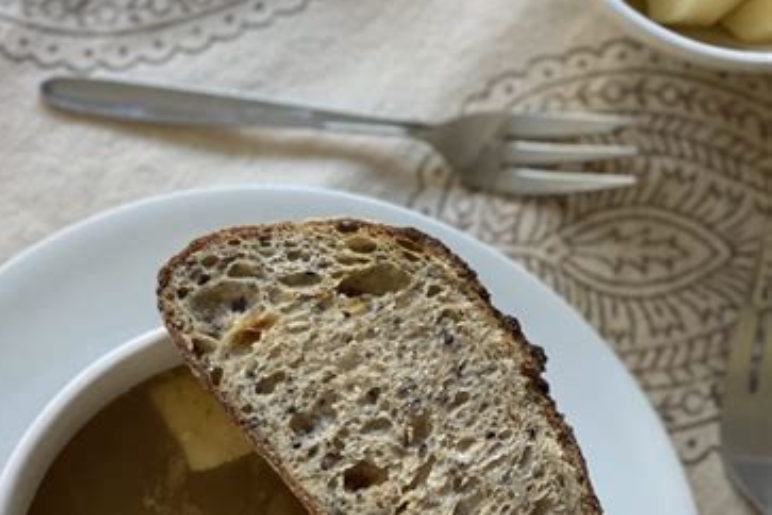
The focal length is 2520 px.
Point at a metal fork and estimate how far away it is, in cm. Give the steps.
Pixel: (458, 141)
Edge pixels: (41, 90), (632, 154)
Size in pixels = sqrt((632 - 41)^2 + (154 - 90)^2) = 594 px
Physical size: about 15.8 cm
Depth = focal length * physical size / size in pixels = 2520 * 15.8 / 594 = 67.0 cm
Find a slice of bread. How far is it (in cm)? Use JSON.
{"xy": [413, 445], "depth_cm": 56.0}
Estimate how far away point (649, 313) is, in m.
0.662
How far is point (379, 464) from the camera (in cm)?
55.7
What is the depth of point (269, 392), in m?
0.561
